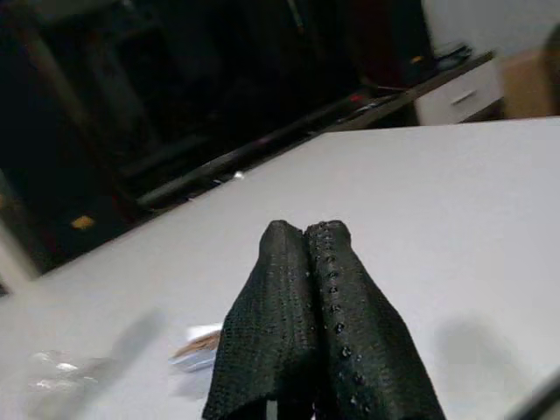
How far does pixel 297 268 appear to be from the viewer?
0.073 m

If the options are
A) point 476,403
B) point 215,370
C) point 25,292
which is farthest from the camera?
point 25,292

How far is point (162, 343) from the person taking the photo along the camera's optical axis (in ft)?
0.908

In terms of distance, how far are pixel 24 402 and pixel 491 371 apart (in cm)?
32.2

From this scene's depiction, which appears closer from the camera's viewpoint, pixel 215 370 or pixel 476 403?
pixel 215 370

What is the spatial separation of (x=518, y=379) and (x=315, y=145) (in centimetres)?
58.6

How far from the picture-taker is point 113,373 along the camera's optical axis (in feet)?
0.870

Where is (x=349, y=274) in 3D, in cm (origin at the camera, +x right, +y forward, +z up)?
(1.4, 7.1, -1.4)

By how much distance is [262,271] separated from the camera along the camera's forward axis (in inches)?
2.84

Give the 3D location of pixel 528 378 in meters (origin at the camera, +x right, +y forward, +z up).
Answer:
(0.103, 0.146, -0.071)

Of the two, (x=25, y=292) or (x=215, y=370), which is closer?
(x=215, y=370)

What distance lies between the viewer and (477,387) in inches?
5.92

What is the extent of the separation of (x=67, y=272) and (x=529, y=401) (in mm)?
682

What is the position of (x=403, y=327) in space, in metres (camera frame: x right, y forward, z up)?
(0.022, 0.063, -0.022)

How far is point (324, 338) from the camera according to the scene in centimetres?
6.1

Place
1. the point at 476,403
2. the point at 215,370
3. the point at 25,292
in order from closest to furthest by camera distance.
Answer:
the point at 215,370 → the point at 476,403 → the point at 25,292

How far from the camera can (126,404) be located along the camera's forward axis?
0.229 m

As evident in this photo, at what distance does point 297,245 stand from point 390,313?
0.025 meters

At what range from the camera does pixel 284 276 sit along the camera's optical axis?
0.069 m

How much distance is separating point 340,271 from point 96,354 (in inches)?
11.86

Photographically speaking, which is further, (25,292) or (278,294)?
(25,292)

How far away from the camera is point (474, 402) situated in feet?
0.476

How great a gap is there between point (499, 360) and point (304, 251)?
13.3 cm
